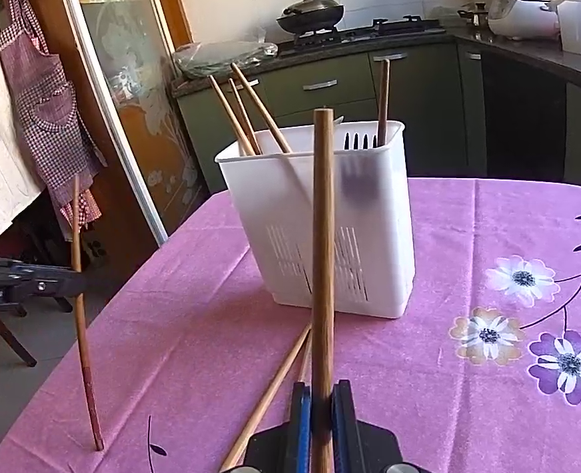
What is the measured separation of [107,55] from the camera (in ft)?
4.25

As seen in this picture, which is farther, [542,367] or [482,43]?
[482,43]

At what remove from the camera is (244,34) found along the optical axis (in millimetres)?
2093

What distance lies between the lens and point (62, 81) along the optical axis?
3.841 feet

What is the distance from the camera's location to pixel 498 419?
9.23 inches

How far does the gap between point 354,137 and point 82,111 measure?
1.27m

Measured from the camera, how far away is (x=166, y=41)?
1833mm

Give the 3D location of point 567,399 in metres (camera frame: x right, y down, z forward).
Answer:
(0.198, 0.110, 0.227)

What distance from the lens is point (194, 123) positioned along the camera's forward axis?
1.85 m

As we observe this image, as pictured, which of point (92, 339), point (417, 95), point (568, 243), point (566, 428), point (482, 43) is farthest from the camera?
point (417, 95)

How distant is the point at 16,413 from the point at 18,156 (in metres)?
1.07

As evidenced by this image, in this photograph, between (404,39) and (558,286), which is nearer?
(558,286)

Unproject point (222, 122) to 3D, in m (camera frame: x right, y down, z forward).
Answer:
(-0.316, -0.533, 1.843)

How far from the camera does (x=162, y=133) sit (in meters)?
1.66

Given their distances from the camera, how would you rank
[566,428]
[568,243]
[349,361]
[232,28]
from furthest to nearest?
1. [232,28]
2. [568,243]
3. [349,361]
4. [566,428]

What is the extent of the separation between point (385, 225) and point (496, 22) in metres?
1.42

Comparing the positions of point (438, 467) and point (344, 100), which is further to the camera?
point (344, 100)

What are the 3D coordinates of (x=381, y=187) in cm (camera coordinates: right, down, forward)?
(6.1, -3.4, 27.5)

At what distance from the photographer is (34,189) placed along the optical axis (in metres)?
1.26

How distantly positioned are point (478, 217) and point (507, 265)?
0.10 m

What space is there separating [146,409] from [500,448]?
289 millimetres

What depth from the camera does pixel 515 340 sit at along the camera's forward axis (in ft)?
0.94

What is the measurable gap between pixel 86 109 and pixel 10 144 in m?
0.29
